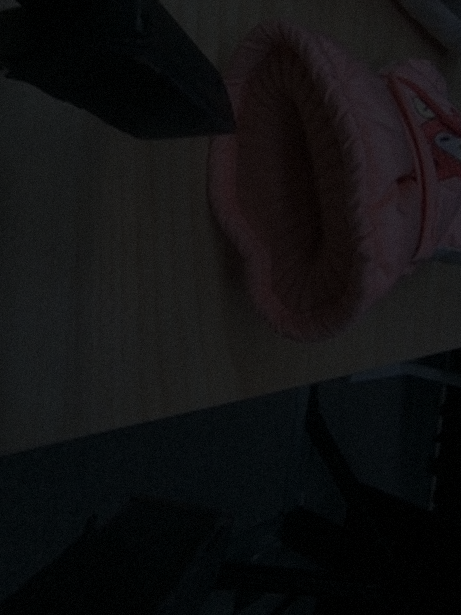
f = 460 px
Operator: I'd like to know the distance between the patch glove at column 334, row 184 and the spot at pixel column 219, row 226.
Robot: About 5.3 centimetres.
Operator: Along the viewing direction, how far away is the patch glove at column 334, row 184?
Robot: About 12.7 centimetres.
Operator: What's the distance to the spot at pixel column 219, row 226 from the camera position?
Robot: About 16.8 centimetres.
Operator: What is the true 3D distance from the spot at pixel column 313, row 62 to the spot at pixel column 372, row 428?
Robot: About 162.8 centimetres.
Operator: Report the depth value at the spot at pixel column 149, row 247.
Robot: About 14.8 centimetres.
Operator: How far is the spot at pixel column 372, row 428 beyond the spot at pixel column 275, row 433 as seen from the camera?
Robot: About 37.5 centimetres.
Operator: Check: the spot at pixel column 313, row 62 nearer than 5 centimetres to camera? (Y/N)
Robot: N.
